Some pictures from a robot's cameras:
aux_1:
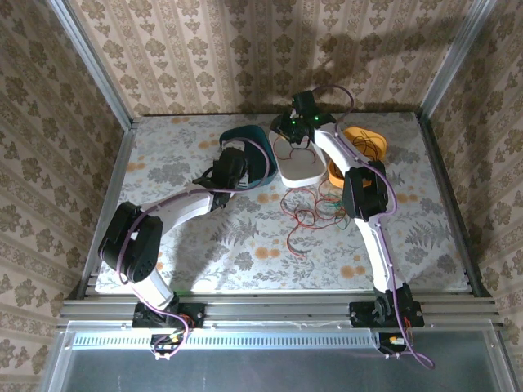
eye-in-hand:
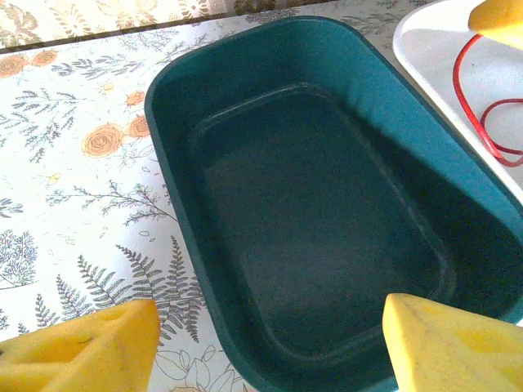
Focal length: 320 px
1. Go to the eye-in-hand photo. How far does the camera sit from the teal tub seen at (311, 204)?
23.9 centimetres
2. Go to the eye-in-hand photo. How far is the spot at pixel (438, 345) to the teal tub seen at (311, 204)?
17.6 centimetres
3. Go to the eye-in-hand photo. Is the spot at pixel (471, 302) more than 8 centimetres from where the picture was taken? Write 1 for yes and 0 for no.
1
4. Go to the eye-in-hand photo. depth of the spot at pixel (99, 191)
26.6 centimetres
